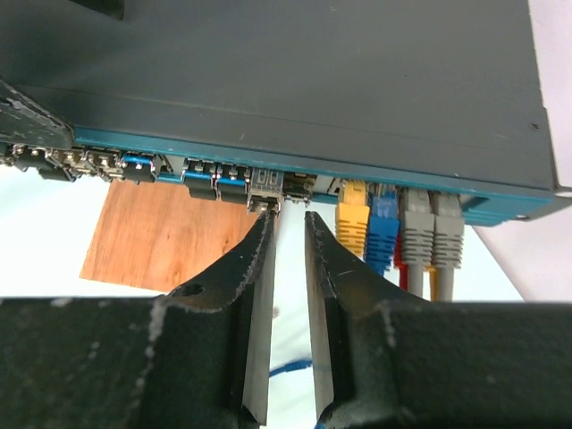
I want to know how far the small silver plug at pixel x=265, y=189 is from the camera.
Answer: 153 millimeters
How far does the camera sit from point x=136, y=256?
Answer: 422 millimeters
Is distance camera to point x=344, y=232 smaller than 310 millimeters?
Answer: Yep
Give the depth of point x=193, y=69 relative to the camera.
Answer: 155 millimeters
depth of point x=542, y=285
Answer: 410 millimeters
